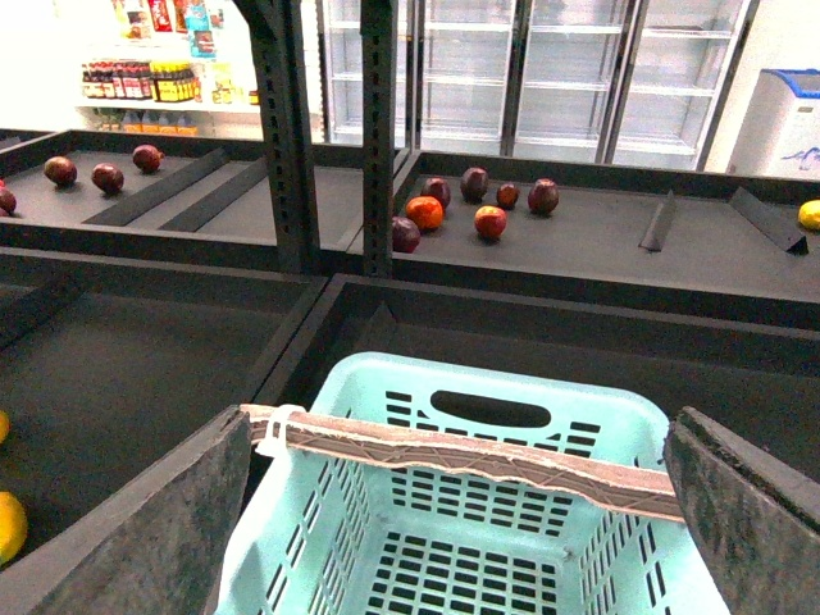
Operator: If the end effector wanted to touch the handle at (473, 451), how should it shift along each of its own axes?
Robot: 2.0 centimetres to the right, 10.2 centimetres down, 9.3 centimetres forward
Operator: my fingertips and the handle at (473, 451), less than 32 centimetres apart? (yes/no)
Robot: yes
